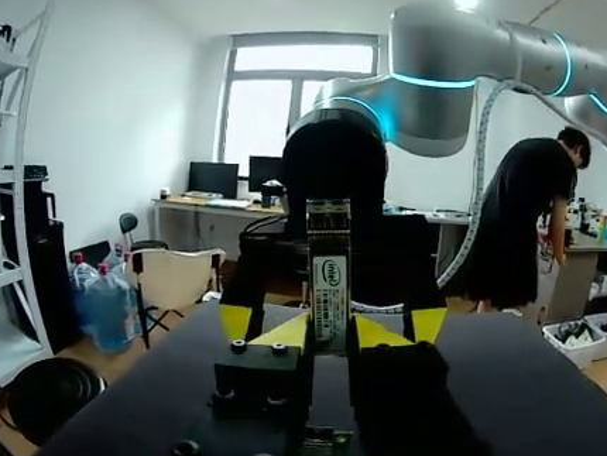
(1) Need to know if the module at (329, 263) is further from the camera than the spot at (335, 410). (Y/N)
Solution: N
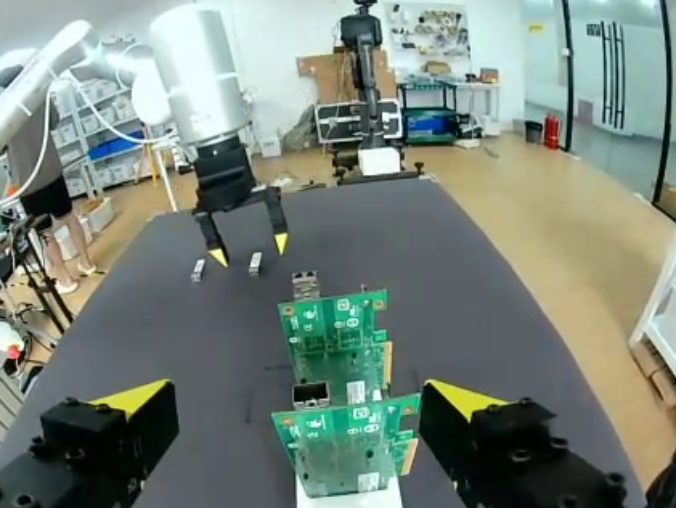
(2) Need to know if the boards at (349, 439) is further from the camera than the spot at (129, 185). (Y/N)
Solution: N
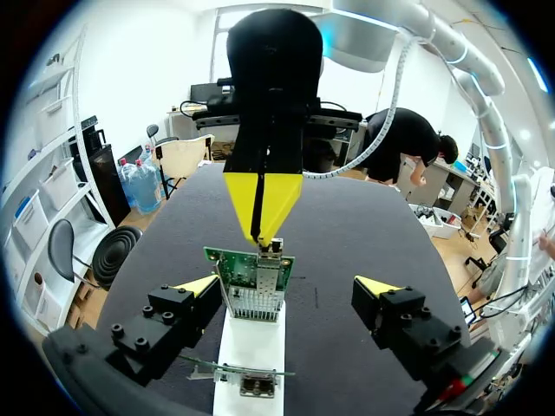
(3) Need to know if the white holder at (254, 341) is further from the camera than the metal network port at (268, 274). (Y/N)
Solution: Y
